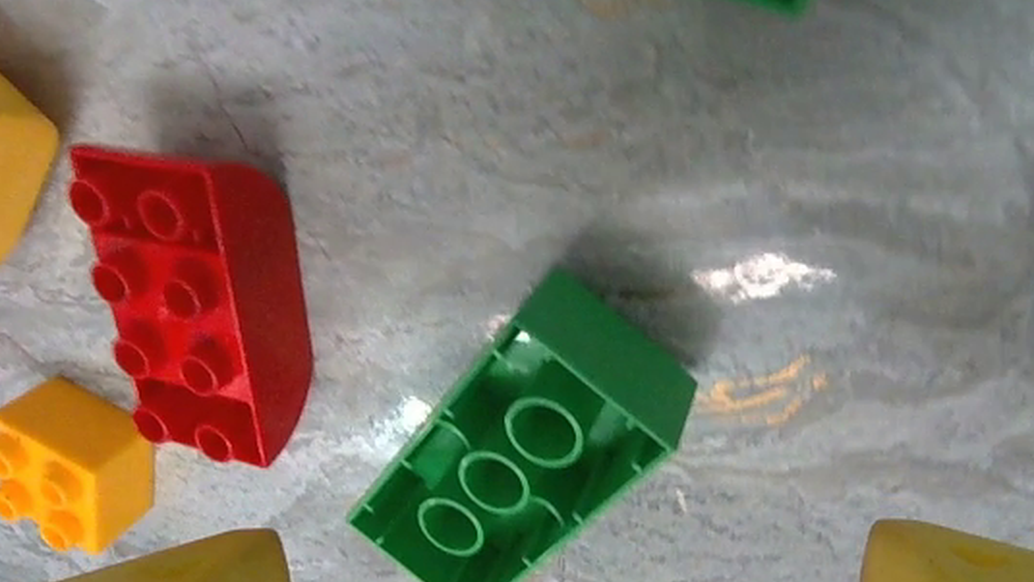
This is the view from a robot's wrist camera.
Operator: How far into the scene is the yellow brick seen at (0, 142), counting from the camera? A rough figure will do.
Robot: 14 centimetres
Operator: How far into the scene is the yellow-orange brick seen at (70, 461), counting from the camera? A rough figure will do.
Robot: 18 centimetres
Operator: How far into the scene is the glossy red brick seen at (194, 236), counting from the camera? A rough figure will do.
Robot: 13 centimetres
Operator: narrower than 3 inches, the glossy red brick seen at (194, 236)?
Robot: yes
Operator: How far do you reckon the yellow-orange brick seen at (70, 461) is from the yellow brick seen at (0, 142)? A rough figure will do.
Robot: 8 centimetres
